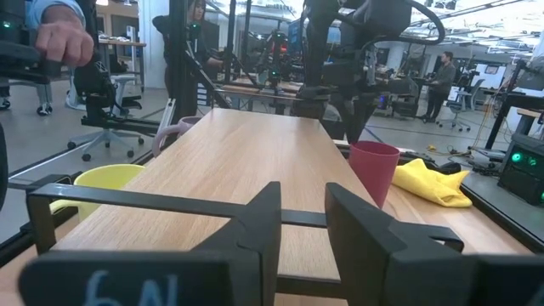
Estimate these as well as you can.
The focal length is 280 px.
Prompt: What's the 3D distance the surface at (226, 240) to the surface at (489, 168) (centimeters)? Roughly is fine.
Response: 431 cm

Prompt: From the viewpoint of this shot, is the surface at (142, 62) under 1000 cm away? True or false?
Response: true

Prompt: Out of the surface at (473, 274) and the surface at (489, 168), which one is the farther away?
Response: the surface at (489, 168)

Prompt: how far away is the surface at (226, 240) from the camera in this shot
(Unit: centimeters) Roughly is fine.
Response: 6 cm

Prompt: How far back from the lens is the surface at (493, 42) (centimeters)? Roughly is fine.
Response: 445 cm

Prompt: Could you tell me how far apart the surface at (142, 62) and the surface at (493, 42) really are (centimeters)? Roughly is fine.
Response: 546 cm

